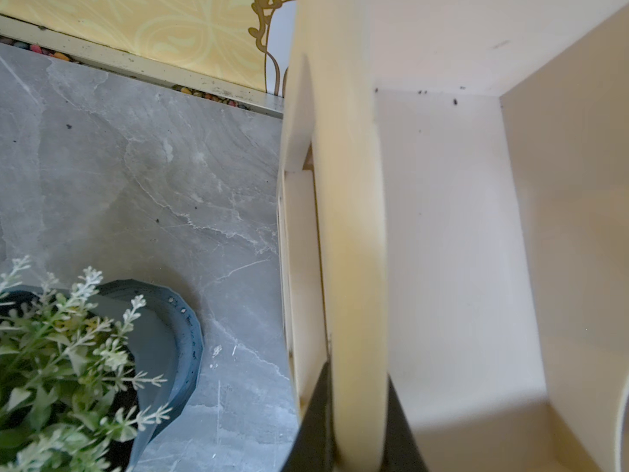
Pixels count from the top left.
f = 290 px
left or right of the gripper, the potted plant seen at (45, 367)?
Left

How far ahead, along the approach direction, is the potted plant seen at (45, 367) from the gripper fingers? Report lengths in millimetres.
30 mm

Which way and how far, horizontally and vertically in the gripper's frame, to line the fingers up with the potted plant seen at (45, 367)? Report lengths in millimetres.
Left by 145 mm / down by 35 mm

